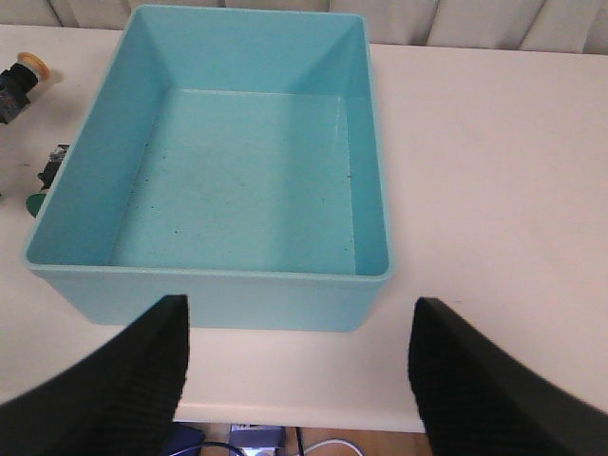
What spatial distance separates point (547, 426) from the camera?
0.064 meters

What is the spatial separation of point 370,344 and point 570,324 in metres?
0.172

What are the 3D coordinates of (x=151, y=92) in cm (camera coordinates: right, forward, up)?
(-16.2, 51.0, 13.5)

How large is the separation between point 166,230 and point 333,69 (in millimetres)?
259

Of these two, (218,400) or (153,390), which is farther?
(218,400)

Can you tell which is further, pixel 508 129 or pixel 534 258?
pixel 508 129

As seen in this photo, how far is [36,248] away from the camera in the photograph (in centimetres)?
30.7

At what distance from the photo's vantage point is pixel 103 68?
22.67 inches

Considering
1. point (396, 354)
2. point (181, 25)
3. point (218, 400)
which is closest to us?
point (218, 400)

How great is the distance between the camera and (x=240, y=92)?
551mm

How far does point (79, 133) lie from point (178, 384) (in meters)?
0.311

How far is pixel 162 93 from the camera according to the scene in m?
0.540

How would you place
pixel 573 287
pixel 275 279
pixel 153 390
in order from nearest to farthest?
pixel 153 390
pixel 275 279
pixel 573 287

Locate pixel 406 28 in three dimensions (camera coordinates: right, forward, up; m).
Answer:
(0.138, 0.615, 0.247)

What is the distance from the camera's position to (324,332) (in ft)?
1.248

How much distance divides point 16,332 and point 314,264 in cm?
24.5

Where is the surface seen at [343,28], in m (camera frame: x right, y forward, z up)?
(0.044, 0.489, 0.195)

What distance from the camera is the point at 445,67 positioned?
59.8cm

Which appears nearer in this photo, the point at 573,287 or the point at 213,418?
the point at 213,418

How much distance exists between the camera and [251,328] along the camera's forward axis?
14.83 inches

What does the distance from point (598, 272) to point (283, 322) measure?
0.292m

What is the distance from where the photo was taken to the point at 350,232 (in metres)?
0.436

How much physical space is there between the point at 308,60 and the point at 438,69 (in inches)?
7.20
